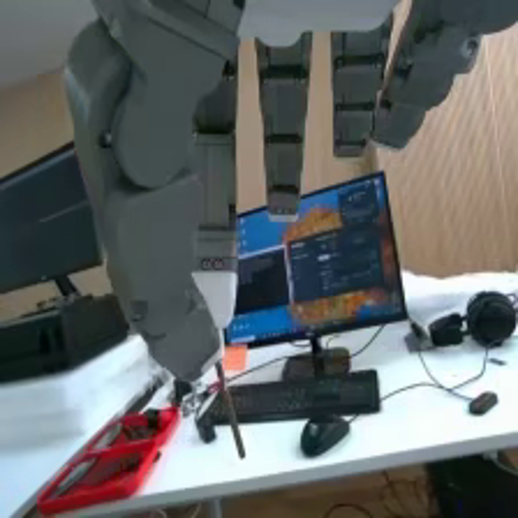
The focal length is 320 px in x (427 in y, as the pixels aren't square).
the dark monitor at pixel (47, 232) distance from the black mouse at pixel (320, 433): 107.2 centimeters.
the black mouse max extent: 9.5 centimeters.
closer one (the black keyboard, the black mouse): The black mouse.
